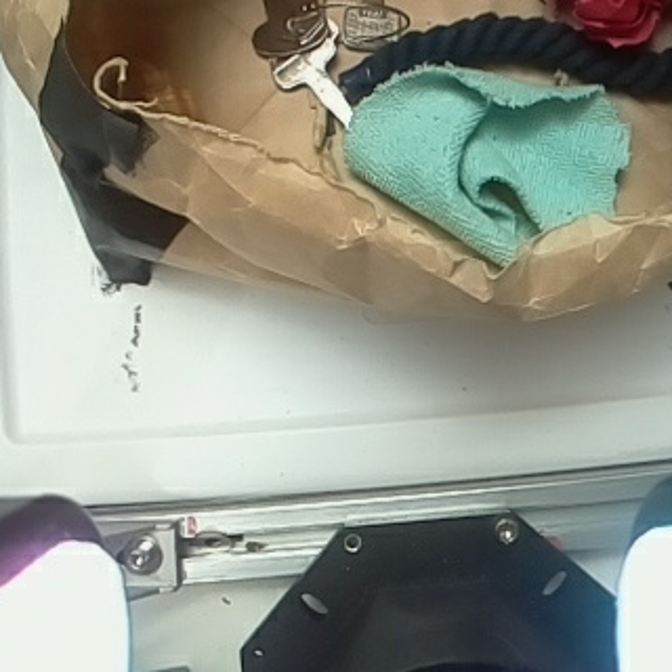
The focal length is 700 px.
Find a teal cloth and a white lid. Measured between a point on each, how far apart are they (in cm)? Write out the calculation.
Teal cloth: at (494, 158), depth ≈ 27.8 cm
White lid: at (400, 381), depth ≈ 28.4 cm
Offset across the image ≈ 9.8 cm
Depth offset = 28.4 − 27.8 = 0.6 cm
Straight-line distance = √(offset across the image² + depth offset²) = √(9.8² + 0.6²) = 9.8 cm
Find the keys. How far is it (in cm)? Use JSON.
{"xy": [299, 22], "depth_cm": 29.6}
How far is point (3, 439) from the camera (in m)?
0.288
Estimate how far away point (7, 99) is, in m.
0.303
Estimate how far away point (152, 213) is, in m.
0.217
